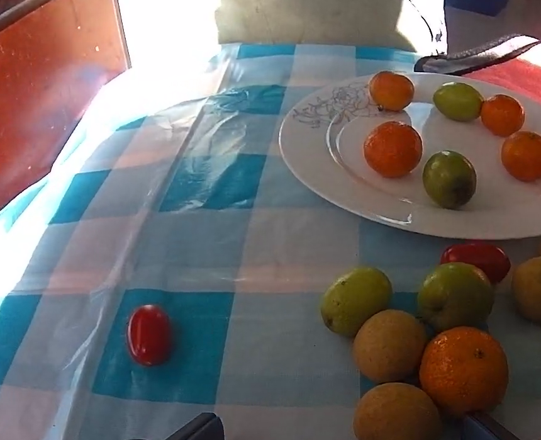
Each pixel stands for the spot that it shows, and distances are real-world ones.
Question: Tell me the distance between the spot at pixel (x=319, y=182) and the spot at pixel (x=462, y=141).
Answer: 110 mm.

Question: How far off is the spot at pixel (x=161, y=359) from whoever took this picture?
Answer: 184 mm.

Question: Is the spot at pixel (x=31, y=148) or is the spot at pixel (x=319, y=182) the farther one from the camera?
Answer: The spot at pixel (x=31, y=148).

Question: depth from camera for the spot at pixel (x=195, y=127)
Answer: 338 mm.

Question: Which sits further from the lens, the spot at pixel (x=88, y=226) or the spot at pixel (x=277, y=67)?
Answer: The spot at pixel (x=277, y=67).

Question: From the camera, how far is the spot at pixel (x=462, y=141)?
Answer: 284 mm.

